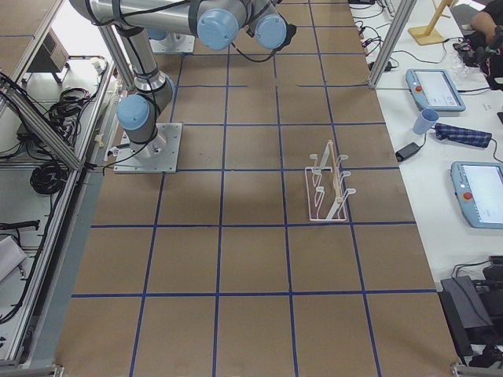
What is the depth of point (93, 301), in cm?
93.5
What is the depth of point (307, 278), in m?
0.968
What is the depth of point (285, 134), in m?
1.267
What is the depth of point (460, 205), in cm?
115.6
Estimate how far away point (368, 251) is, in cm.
100.7
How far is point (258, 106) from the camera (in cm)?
135.5
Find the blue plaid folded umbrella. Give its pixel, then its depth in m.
(443, 131), 1.329 m
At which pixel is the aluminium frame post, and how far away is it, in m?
(400, 21), 1.125 m
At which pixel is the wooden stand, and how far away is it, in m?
(427, 34), 1.710 m
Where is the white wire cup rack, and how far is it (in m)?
(326, 196), 1.115 m
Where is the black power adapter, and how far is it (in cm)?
(403, 153), 128.2 cm
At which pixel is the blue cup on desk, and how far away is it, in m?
(428, 117), 1.309 m
